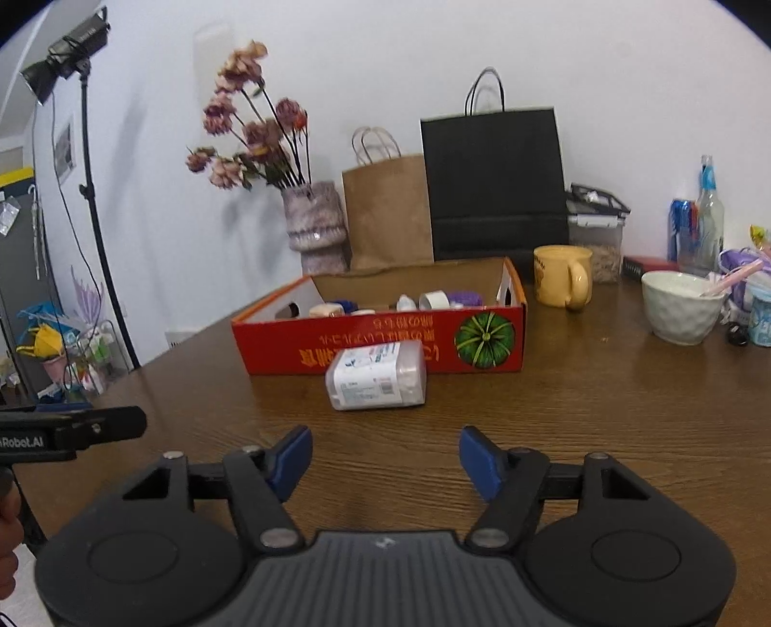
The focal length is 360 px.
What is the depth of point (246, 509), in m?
0.064
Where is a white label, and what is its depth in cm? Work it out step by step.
Position in the image: (378, 375)
Edges: (333, 378), (396, 373)
Size in pixels = sqrt((396 - 333)^2 + (378 - 373)^2) = 63 px
Real size ≈ 5.5 cm
Depth = focal length * real size / size in pixels = 360 * 5.5 / 63 = 31.4 cm
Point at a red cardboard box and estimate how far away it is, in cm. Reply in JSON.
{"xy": [385, 328], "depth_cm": 34.6}
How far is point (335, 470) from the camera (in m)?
0.252
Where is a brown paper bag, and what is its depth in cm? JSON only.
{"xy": [388, 212], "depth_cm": 69.8}
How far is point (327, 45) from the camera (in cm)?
61.8
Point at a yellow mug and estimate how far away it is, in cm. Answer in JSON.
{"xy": [564, 282], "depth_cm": 46.2}
